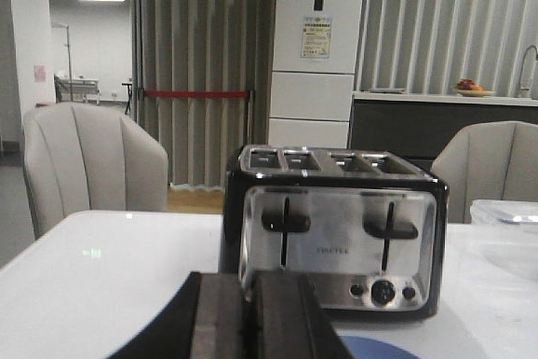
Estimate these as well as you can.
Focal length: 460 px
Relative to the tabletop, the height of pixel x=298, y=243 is 10cm.
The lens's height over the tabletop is 28cm.
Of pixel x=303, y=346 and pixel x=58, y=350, pixel x=303, y=346 is higher.
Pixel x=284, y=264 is 7cm above the tabletop.
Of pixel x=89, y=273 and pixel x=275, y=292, pixel x=89, y=273 is lower.
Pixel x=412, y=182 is 17cm above the tabletop.
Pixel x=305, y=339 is 23cm above the tabletop.
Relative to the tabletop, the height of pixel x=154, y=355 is 23cm.
